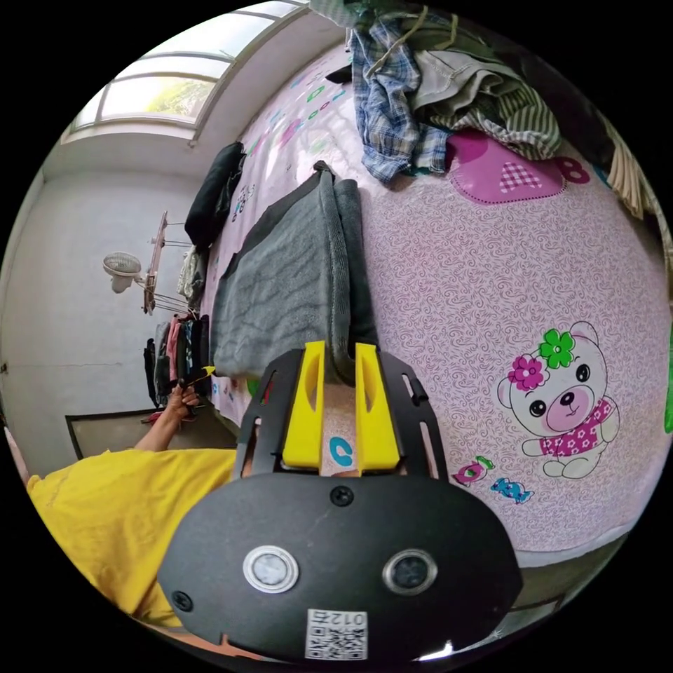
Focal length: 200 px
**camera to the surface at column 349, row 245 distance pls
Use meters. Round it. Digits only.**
0.24

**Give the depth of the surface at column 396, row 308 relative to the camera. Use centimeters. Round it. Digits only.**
23

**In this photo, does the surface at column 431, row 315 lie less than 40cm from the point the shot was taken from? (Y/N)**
Y

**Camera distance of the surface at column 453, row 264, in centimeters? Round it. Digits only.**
18

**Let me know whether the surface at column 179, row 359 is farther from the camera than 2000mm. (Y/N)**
N

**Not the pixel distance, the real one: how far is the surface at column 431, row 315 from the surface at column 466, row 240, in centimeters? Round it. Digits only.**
9

